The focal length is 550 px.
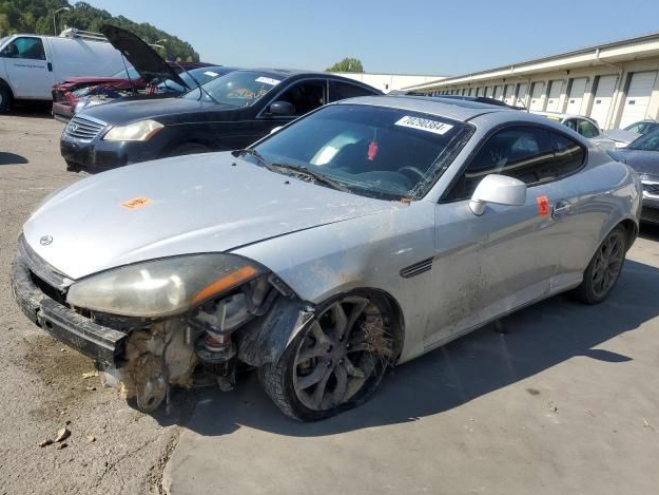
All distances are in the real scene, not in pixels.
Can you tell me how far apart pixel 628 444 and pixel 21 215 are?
562 centimetres

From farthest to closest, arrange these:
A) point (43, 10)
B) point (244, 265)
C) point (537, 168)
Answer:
point (43, 10) → point (537, 168) → point (244, 265)

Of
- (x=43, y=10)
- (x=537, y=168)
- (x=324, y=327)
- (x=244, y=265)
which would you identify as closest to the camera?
(x=244, y=265)

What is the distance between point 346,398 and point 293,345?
2.06 feet

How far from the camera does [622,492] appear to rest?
8.36 feet

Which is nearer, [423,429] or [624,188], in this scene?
[423,429]

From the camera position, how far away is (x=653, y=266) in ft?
20.0

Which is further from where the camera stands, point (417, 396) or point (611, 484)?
point (417, 396)

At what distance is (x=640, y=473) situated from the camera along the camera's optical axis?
8.81ft

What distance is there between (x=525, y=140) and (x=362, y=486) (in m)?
2.52

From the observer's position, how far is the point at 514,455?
271 centimetres

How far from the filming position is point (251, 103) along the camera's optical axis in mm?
6403

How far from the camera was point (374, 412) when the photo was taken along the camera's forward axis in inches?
115

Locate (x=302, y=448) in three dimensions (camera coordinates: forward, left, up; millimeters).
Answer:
(2585, 129, -943)

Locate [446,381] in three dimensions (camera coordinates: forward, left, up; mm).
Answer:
(3296, -703, -804)

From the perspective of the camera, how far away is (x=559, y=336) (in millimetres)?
4080

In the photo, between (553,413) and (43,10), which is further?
(43,10)

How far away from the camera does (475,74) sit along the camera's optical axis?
40981 millimetres

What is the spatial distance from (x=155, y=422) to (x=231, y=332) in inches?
26.6

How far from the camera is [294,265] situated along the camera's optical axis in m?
2.41

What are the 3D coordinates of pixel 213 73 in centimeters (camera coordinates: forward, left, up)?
(985, 208, 312)

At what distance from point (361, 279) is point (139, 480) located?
1.29m

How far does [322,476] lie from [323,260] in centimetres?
95
